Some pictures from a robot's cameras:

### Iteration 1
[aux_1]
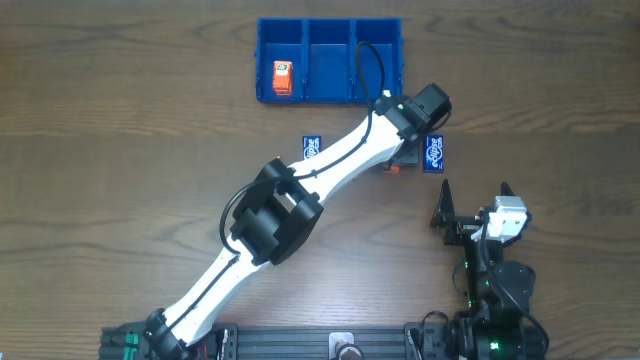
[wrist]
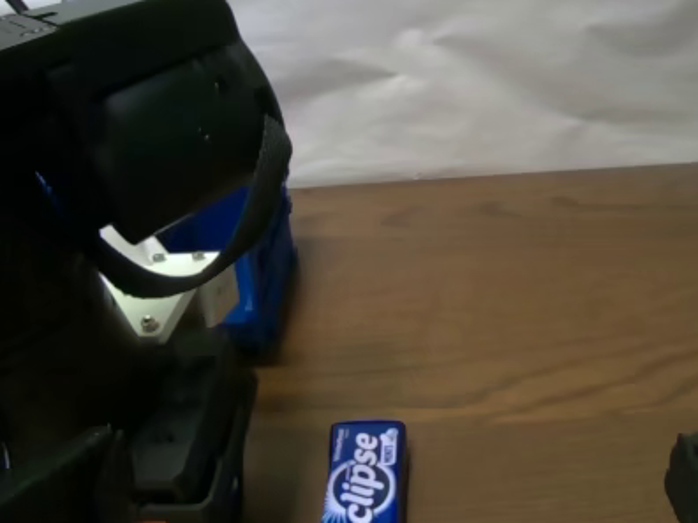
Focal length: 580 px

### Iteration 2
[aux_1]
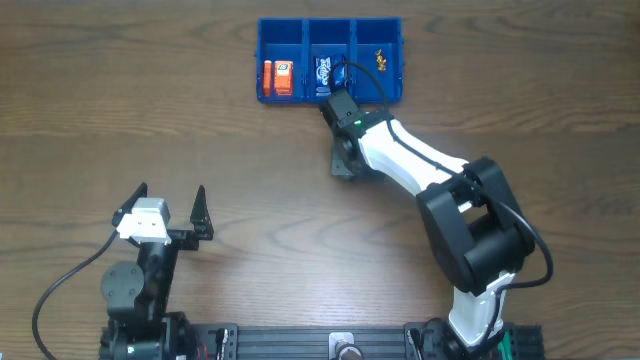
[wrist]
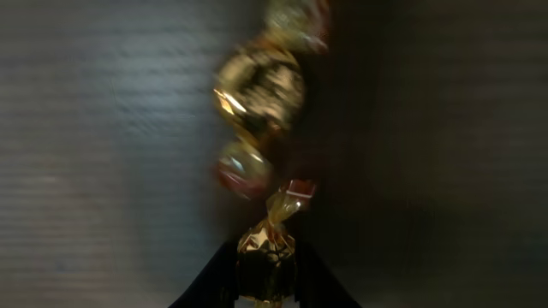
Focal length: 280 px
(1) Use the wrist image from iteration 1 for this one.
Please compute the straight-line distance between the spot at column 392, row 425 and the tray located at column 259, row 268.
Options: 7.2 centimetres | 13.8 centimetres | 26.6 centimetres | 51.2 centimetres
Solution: 13.8 centimetres
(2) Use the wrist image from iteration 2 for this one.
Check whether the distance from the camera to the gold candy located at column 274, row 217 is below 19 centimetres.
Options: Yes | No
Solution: Yes
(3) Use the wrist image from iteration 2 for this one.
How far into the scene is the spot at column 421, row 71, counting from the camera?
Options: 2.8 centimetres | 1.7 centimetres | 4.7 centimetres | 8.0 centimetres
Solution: 8.0 centimetres
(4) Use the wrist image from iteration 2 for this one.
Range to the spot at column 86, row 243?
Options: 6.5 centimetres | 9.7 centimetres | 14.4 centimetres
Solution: 9.7 centimetres
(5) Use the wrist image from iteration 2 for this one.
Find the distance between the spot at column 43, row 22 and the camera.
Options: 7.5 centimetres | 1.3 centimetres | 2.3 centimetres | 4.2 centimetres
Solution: 7.5 centimetres
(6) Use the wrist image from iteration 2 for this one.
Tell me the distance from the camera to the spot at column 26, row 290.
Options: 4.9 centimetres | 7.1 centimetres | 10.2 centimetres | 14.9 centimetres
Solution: 10.2 centimetres
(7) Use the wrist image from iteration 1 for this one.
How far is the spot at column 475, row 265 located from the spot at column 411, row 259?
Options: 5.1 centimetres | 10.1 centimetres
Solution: 5.1 centimetres
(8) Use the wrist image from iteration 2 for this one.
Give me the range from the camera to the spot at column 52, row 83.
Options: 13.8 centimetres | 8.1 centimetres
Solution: 8.1 centimetres
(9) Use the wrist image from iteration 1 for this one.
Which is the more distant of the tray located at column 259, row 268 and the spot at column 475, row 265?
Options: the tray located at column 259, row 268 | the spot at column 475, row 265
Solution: the spot at column 475, row 265
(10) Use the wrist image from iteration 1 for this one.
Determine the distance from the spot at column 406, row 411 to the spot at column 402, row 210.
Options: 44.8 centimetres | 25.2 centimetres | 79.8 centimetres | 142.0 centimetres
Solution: 25.2 centimetres
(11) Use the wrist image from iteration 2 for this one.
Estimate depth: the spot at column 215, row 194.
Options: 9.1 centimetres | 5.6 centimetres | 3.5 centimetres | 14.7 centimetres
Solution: 9.1 centimetres
